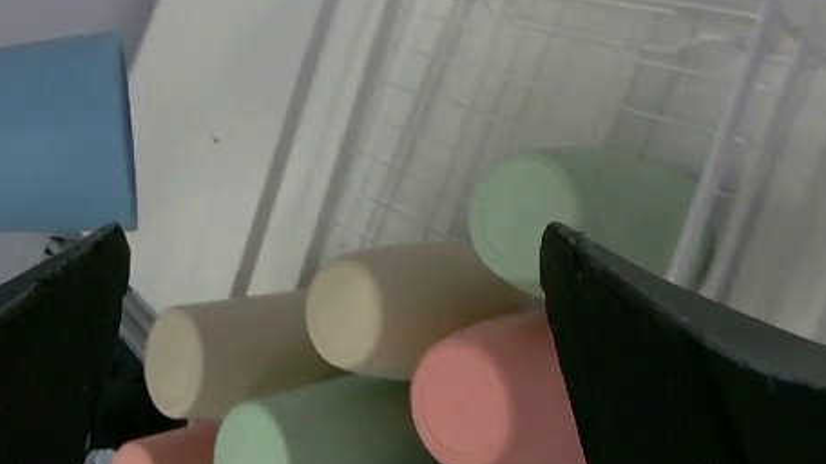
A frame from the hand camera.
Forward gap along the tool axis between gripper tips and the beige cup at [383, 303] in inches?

3

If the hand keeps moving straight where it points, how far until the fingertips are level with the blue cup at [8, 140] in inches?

3

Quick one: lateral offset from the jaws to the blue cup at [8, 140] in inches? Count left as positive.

5

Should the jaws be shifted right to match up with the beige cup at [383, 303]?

Yes

